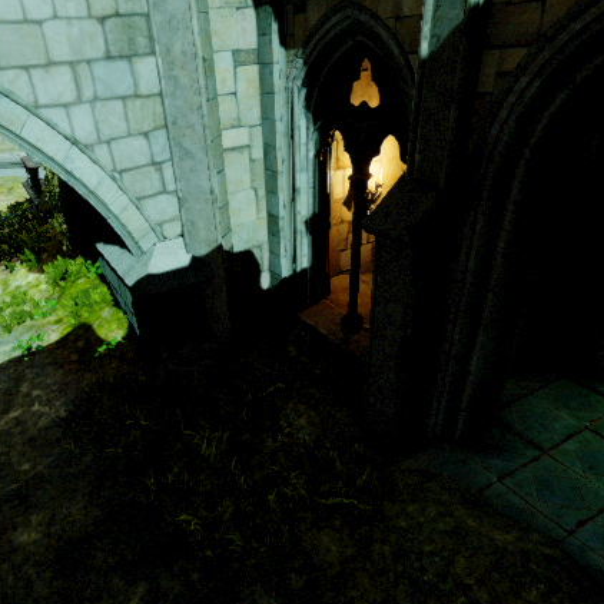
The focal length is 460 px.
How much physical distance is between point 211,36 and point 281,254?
10.1 ft

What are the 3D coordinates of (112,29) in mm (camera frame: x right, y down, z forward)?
(-2336, -3274, 5657)

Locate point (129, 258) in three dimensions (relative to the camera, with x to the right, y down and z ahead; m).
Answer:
(-2.77, -0.68, 7.07)

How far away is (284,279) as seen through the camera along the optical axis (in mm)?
7762

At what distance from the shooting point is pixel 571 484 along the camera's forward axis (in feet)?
17.8

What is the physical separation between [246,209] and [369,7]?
3.12 metres

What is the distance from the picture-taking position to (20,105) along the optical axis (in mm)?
5266

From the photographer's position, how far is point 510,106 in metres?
4.19

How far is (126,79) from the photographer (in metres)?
5.92

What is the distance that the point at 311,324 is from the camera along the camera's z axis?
738cm

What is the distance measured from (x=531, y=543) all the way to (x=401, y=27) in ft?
16.8

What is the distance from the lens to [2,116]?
522 centimetres

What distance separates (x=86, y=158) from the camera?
5.92m

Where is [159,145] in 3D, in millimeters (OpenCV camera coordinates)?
(-2032, -2166, 6447)

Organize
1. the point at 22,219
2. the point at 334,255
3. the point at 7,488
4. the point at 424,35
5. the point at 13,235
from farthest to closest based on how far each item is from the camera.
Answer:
1. the point at 22,219
2. the point at 13,235
3. the point at 334,255
4. the point at 7,488
5. the point at 424,35

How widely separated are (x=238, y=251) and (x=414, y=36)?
3831 mm

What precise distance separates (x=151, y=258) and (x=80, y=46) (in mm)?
2681

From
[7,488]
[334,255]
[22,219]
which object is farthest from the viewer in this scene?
[22,219]

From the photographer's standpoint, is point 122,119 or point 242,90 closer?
point 122,119

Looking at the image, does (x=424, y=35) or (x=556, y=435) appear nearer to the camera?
(x=424, y=35)

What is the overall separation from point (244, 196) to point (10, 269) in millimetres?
6366

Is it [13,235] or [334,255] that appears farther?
[13,235]

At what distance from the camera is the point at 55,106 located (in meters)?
5.55
